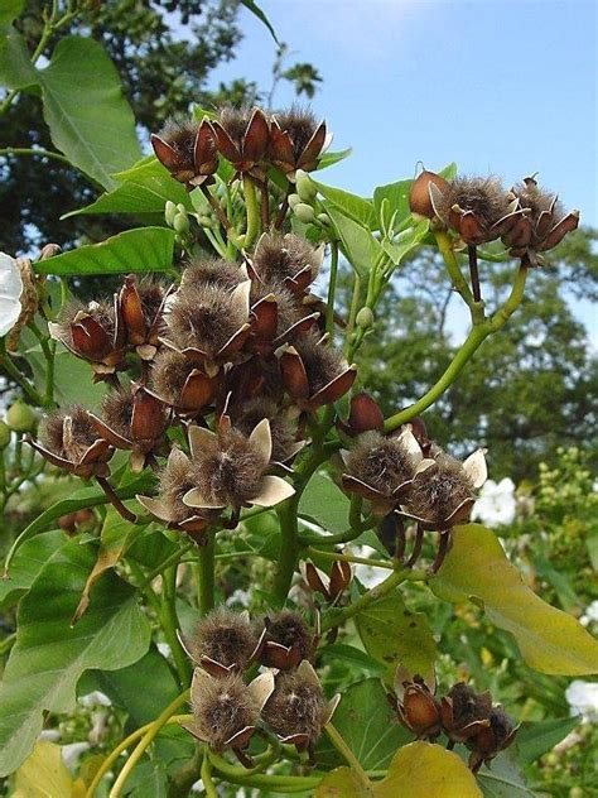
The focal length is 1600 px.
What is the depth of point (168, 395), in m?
0.509
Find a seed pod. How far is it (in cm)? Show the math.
Position in the image: (299, 707)
Endpoints: (298, 749), (303, 661)
Size in pixels = √((303 − 298)² + (749 − 661)²) = 88 px
Real size ≈ 2.8 cm
Depth = focal length × real size ÷ size in pixels = 1600 × 2.8 ÷ 88 = 50.9 cm
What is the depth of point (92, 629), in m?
0.585
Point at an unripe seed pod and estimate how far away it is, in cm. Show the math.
Position in the image: (424, 193)
Endpoints: (416, 214), (432, 172)
Size in pixels = √((432 − 416)² + (214 − 172)²) = 45 px
Real size ≈ 1.6 cm
Depth = focal length × real size ÷ size in pixels = 1600 × 1.6 ÷ 45 = 56.9 cm
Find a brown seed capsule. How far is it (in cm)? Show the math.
Position in the image: (73, 443)
Endpoints: (42, 419), (109, 471)
Size in pixels = √((109 − 42)² + (471 − 419)²) = 85 px
Real size ≈ 2.8 cm
Depth = focal length × real size ÷ size in pixels = 1600 × 2.8 ÷ 85 = 52.7 cm
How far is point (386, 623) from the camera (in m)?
0.627
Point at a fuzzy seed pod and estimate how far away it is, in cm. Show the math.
Position in the image: (234, 469)
Endpoints: (192, 455), (293, 489)
Size in pixels = √((293 − 192)² + (489 − 455)²) = 107 px
Real size ≈ 3.3 cm
Depth = focal length × real size ÷ size in pixels = 1600 × 3.3 ÷ 107 = 49.3 cm
